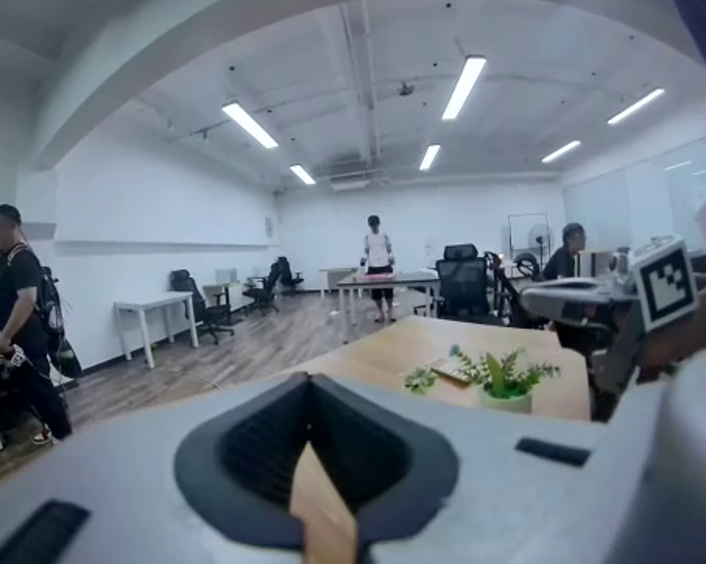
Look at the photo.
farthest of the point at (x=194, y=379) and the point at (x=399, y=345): point at (x=194, y=379)
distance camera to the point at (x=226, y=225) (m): 4.07
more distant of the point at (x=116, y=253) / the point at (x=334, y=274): point at (x=334, y=274)
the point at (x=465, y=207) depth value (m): 5.68
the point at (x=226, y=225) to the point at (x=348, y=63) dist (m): 3.51
